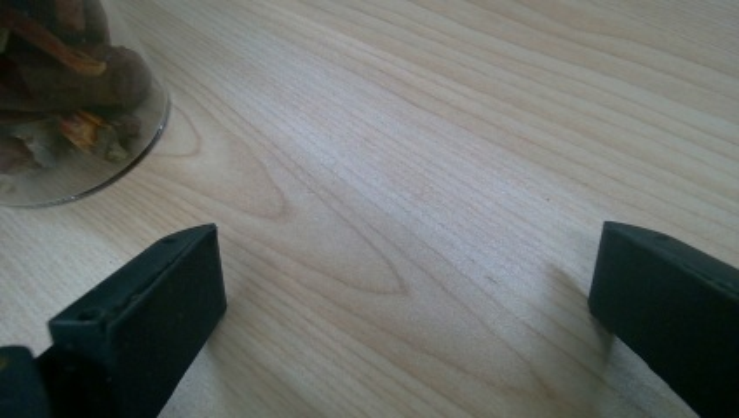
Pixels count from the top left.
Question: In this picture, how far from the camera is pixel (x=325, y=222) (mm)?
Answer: 106

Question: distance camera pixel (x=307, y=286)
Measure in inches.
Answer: 3.9

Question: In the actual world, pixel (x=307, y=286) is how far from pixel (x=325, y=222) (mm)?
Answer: 19

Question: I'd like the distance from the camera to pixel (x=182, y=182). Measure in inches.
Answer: 4.4

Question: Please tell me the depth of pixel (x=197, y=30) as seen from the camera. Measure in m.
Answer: 0.143

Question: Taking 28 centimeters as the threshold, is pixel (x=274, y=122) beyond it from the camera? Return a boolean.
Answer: false

